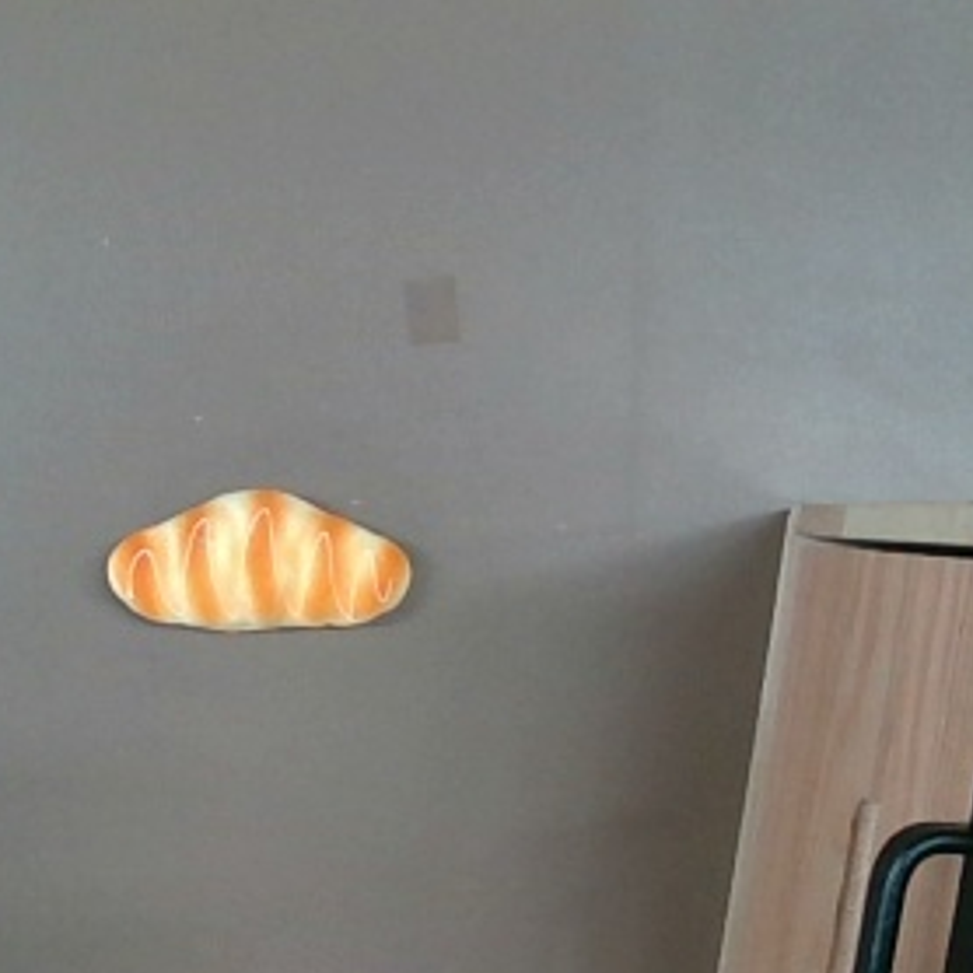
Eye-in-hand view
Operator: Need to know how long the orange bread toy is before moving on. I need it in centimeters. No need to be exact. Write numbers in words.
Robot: Thirteen centimetres.
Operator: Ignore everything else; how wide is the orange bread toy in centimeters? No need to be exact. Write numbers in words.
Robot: Six centimetres.
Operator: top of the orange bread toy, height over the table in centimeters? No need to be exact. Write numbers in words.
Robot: Three centimetres.
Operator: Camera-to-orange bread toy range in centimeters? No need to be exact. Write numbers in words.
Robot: Sixty centimetres.
